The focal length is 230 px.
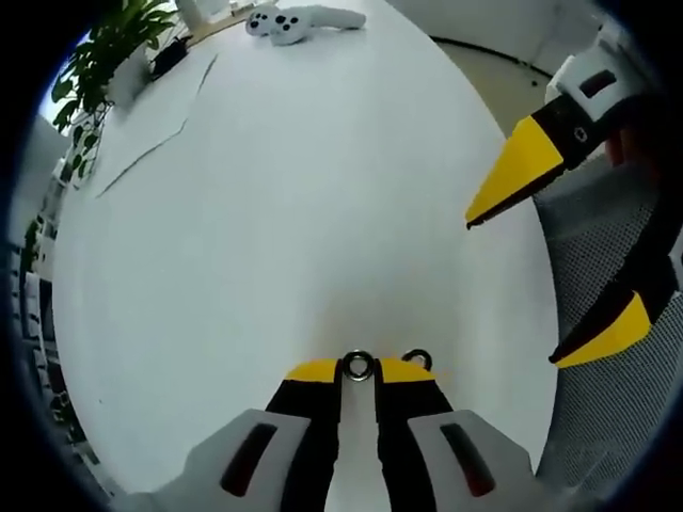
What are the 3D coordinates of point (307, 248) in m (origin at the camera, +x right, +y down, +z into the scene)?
(-0.029, -0.008, 0.138)

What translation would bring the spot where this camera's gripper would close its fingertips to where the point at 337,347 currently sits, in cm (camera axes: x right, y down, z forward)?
(-0.7, 0.1, 0.2)

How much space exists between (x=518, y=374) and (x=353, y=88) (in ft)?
0.890

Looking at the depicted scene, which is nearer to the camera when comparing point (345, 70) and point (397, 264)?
point (397, 264)

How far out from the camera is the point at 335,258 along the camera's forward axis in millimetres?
136

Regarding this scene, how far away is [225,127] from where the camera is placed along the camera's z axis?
0.535 feet

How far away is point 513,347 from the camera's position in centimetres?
11.9

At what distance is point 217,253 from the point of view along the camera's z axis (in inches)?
5.54

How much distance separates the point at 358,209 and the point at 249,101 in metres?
0.170

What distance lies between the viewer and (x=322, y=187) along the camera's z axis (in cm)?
14.5

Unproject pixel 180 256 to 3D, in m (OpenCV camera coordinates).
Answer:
(-0.140, -0.003, 0.142)

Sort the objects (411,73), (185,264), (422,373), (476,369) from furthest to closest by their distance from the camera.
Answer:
(411,73) > (185,264) > (476,369) > (422,373)

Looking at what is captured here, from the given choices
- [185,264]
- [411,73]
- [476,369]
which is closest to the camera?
[476,369]

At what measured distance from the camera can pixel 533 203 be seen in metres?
0.136

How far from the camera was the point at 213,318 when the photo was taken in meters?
0.133

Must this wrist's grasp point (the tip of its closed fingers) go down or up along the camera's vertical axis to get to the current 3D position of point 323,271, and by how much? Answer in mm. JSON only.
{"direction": "up", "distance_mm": 44}

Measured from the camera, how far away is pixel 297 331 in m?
0.129

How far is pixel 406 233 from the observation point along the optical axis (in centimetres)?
13.7

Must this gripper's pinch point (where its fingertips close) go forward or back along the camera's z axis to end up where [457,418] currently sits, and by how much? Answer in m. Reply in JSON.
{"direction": "back", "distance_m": 0.072}

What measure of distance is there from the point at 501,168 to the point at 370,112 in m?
0.133

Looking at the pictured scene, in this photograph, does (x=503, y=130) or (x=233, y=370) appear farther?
(x=503, y=130)

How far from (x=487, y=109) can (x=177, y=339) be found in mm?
343

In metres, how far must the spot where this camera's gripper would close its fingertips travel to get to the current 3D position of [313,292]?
0.039

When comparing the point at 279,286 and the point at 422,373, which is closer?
the point at 422,373

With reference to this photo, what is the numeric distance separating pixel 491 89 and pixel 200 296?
1.125 feet

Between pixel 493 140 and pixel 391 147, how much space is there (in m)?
0.096

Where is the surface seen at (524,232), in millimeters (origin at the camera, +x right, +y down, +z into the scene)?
(126, -21, 133)
